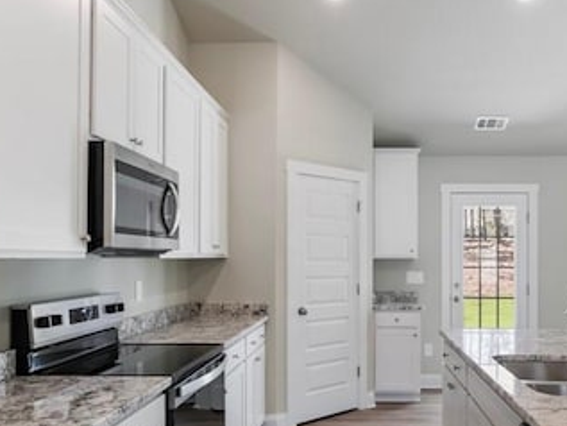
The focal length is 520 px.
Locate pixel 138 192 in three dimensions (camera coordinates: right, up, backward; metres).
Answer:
(-0.60, 0.08, -2.33)

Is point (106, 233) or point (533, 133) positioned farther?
point (533, 133)

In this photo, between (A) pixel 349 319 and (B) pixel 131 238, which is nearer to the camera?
(B) pixel 131 238

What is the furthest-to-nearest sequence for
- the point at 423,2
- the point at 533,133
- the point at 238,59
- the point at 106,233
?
the point at 533,133
the point at 238,59
the point at 423,2
the point at 106,233

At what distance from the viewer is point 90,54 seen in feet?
6.88

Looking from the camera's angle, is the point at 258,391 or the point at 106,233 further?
the point at 258,391

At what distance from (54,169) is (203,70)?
2611 millimetres

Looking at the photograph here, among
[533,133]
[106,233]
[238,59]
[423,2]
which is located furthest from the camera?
[533,133]

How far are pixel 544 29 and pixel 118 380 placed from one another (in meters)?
3.51

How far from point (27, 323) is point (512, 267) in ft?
15.5

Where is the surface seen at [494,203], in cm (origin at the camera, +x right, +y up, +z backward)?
(227, 10, -539)

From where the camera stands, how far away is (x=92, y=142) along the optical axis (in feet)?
6.82

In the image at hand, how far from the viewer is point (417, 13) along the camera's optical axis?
363 centimetres

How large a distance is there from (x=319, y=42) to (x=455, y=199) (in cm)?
237

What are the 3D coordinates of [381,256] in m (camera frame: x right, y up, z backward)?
(0.96, -0.43, -4.95)

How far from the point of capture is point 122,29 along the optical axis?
2.36 metres

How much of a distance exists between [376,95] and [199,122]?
1.81 metres

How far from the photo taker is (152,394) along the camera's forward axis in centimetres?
179

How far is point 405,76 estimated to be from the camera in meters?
4.27

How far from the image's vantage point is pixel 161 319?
3.47m

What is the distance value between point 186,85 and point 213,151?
2.00 feet

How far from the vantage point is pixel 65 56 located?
193cm

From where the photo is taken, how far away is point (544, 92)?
4.30m
